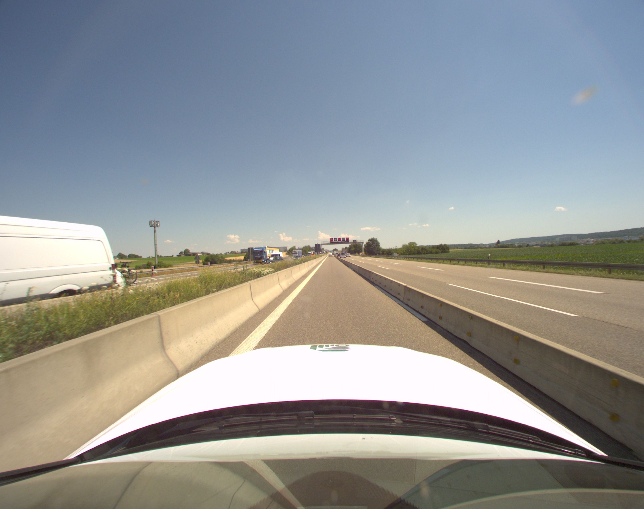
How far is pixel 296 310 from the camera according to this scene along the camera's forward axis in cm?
663

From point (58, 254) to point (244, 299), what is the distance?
16.2 ft

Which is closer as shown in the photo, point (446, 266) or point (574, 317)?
point (574, 317)

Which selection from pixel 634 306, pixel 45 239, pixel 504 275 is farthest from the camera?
pixel 504 275

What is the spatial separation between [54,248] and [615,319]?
13254mm

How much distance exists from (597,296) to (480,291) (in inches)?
128

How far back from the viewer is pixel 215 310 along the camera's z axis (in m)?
4.51

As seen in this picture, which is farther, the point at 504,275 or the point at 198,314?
the point at 504,275

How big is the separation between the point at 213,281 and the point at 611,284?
1603 centimetres

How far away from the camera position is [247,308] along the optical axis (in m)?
6.02

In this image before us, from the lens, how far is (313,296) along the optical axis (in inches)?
346

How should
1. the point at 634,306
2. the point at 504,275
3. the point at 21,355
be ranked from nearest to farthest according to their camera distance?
the point at 21,355 < the point at 634,306 < the point at 504,275

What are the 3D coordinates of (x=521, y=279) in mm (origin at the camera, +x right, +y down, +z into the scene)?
(10264, 1386, 12704)

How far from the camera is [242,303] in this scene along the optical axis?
587cm

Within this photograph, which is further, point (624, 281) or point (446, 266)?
point (446, 266)

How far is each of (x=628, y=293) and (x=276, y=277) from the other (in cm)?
1241

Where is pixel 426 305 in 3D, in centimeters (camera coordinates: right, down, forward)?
(239, 125, 578)

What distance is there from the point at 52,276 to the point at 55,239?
3.07ft

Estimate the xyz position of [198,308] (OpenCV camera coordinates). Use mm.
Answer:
(-2120, 901, 3988)

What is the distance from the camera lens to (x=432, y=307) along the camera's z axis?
5434 mm

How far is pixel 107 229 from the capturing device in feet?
25.5

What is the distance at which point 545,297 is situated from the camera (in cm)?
787

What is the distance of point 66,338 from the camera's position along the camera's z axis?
2.36 metres
